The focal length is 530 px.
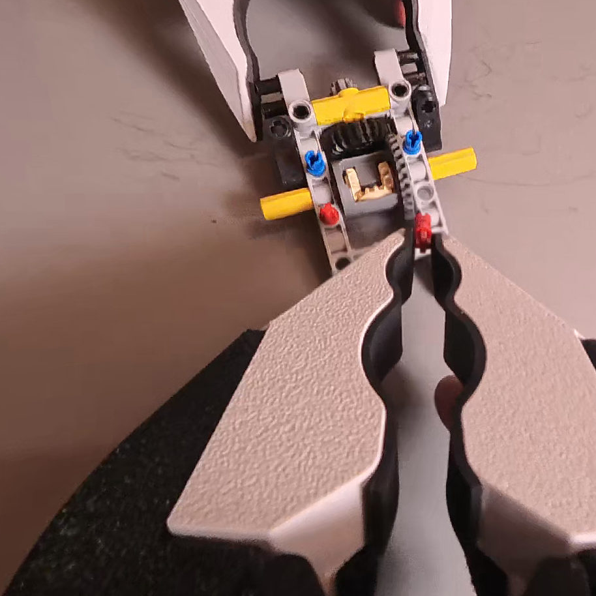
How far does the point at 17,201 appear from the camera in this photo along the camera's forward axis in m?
0.21

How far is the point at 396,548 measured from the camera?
0.15 meters

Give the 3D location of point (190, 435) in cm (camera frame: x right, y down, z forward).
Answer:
(-1.4, 2.0, 8.2)

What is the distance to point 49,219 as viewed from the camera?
20.9cm

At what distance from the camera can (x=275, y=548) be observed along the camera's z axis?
0.07 meters

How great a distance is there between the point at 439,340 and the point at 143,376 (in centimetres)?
9.4

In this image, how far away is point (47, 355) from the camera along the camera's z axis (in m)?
0.19

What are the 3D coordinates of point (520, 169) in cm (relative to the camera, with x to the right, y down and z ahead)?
(8.4, -4.9, 18.3)

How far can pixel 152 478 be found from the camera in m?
0.08

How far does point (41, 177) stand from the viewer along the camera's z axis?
0.22m

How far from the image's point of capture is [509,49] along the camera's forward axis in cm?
20.3

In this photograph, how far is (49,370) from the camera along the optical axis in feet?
0.62

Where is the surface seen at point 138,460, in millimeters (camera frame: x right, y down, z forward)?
(-20, 22, 80)

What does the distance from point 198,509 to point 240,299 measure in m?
0.12
